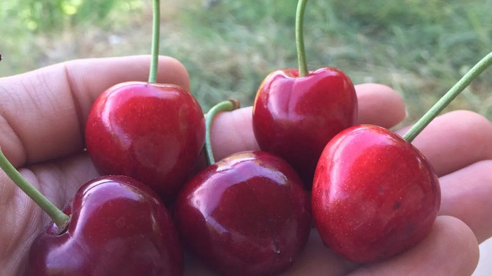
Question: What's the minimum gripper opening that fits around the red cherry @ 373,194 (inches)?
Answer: roughly 1.0 inches

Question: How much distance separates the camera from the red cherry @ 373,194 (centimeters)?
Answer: roughly 14.6 centimeters

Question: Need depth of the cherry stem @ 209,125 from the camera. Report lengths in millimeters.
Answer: roughly 177 millimeters

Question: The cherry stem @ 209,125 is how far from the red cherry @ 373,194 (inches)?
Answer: roughly 1.8 inches

